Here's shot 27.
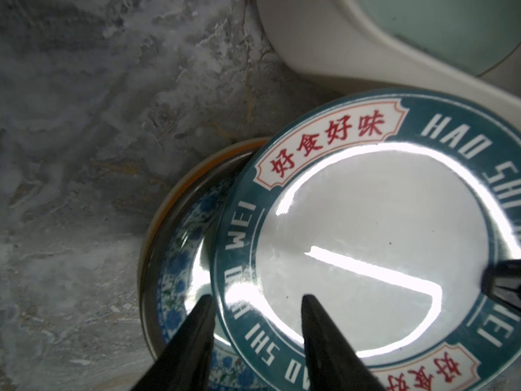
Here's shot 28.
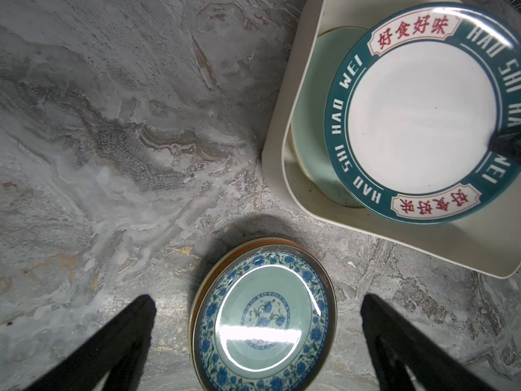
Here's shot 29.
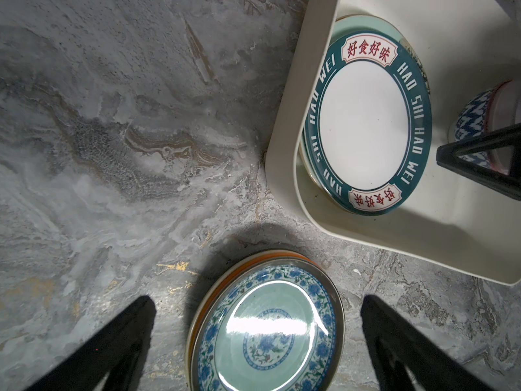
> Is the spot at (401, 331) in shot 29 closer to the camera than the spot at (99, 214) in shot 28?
Yes
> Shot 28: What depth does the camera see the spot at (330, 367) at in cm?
29.1
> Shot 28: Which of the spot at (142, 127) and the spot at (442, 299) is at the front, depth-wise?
spot at (142, 127)
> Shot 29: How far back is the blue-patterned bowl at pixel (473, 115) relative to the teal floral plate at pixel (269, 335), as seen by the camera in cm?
6.4
